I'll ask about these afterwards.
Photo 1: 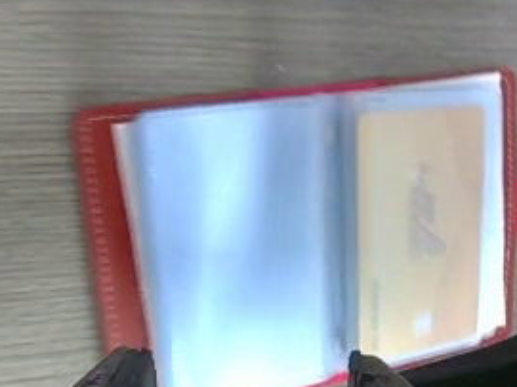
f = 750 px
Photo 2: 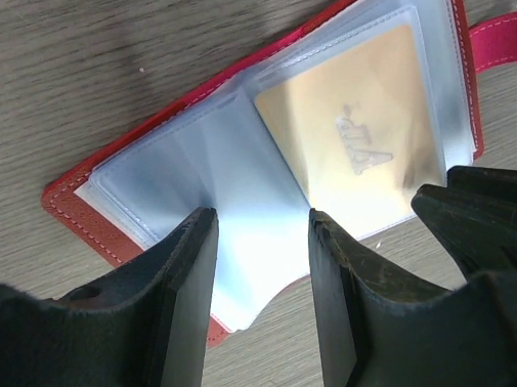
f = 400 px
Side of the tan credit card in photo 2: right.
